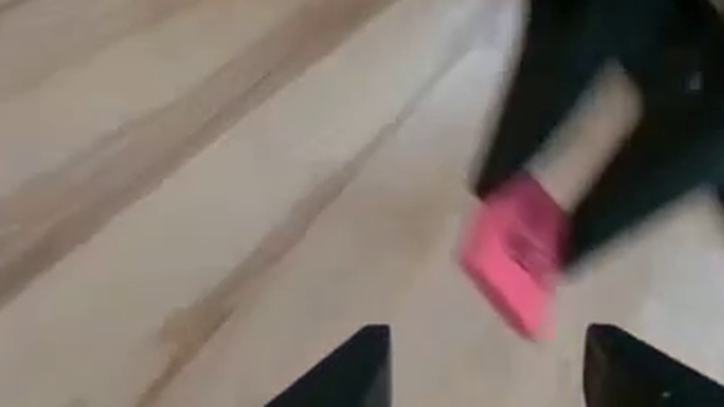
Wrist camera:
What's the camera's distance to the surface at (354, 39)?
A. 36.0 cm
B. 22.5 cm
A
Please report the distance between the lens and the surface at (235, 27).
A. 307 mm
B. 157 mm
A
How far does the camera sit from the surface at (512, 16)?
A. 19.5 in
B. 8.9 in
A
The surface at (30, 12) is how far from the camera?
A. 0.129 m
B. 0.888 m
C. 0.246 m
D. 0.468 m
C
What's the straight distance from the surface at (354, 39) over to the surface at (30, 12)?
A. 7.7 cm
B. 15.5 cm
B
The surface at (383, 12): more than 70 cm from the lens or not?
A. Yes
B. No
B
